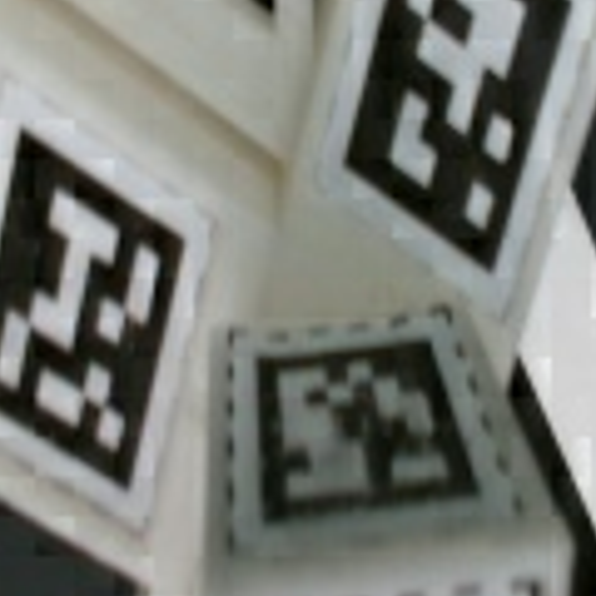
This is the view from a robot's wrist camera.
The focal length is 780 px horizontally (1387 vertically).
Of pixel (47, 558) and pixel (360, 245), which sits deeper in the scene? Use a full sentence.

Checking pixel (47, 558) against pixel (360, 245), the farther from the camera turns out to be pixel (47, 558).

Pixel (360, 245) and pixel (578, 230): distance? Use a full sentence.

The straight-line distance between pixel (360, 245) and pixel (578, 230) is 5.2 centimeters.

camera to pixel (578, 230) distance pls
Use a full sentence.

The depth at pixel (578, 230) is 16.3 centimeters.

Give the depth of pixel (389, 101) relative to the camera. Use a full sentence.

The camera sees pixel (389, 101) at a depth of 13.8 centimeters.

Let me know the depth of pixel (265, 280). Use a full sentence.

Pixel (265, 280) sits 14.2 centimeters from the camera.

